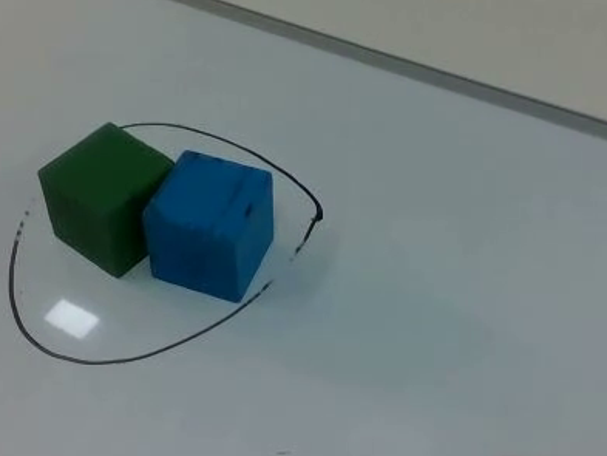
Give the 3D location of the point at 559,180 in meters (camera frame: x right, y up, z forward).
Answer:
(0.144, 0.027, 0.537)

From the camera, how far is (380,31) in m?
0.634

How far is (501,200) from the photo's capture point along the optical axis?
526 mm

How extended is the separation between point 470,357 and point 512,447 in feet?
0.164

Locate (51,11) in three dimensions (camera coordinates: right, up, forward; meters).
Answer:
(-0.170, 0.146, 0.644)

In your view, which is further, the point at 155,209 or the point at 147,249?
the point at 147,249

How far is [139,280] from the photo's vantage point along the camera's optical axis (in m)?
0.481

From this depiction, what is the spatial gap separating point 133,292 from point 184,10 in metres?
0.249

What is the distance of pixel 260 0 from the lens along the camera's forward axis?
2.157ft

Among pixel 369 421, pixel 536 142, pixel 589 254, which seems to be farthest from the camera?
pixel 536 142

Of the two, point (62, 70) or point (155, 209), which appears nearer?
point (155, 209)

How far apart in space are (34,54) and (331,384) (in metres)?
0.312

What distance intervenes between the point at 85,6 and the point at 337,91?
191 millimetres

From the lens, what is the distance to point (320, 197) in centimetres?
52.6

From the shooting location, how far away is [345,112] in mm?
577

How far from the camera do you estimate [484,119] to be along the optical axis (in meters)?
0.573

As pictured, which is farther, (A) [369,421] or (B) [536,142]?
(B) [536,142]

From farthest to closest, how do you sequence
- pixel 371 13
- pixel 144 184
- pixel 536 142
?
pixel 371 13, pixel 536 142, pixel 144 184

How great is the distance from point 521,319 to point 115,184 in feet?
0.692

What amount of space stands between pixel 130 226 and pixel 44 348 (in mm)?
72

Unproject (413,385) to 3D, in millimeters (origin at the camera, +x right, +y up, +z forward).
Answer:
(52, -74, 440)

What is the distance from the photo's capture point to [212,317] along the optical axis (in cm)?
46.6

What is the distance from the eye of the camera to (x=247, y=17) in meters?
0.641
